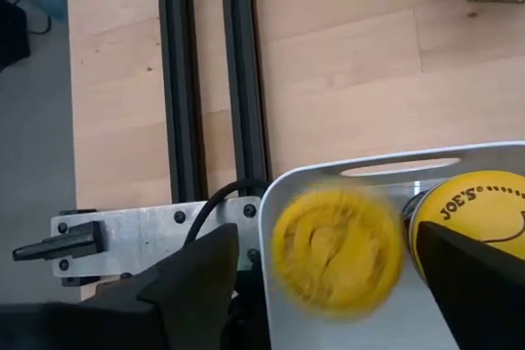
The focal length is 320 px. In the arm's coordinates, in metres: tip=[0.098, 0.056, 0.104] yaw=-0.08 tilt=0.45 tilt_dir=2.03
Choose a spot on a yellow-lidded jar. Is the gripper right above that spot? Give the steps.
Yellow-lidded jar: pixel (338, 230)
Going straight down, the gripper lands at: (327, 235)
Error right in the picture ≈ 0.004 m
Error up in the picture ≈ 0.001 m
Picture right, in the arm's axes = (cos(yaw), sin(yaw)) = (cos(-0.08), sin(-0.08)) = (0.997, -0.080)
Picture up, in the arm's axes = (-sin(yaw), cos(yaw)) = (0.080, 0.997)
Move = error right · picture right + error up · picture up = 0.004 · (0.997, -0.080) + 0.001 · (0.080, 0.997) = (0.004, 0.001) m
Goal = tip + move = (0.098, 0.056) + (0.004, 0.001) = (0.102, 0.057) m
Length of the move = √(0.004² + 0.001²) = 0.004 m
Lined up (within 0.02 m)? 0.004 < 0.02, so yes
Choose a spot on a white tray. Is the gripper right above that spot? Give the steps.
White tray: pixel (405, 331)
Going straight down, the gripper lands at: (327, 235)
Error right in the picture ≈ 0.035 m
Error up in the picture ≈ -0.075 m
Picture right, in the arm's axes = (cos(yaw), sin(yaw)) = (cos(-0.08), sin(-0.08)) = (0.997, -0.080)
Picture up, in the arm's axes = (-sin(yaw), cos(yaw)) = (0.080, 0.997)
Move = error right · picture right + error up · picture up = 0.035 · (0.997, -0.080) + (-0.075) · (0.080, 0.997) = (0.029, -0.078) m
Goal = tip + move = (0.098, 0.056) + (0.029, -0.078) = (0.127, -0.022) m
Length of the move = √(0.029² + (-0.078)²) = 0.083 m
Lined up (within 0.02 m)? 0.083 ≥ 0.02, so no
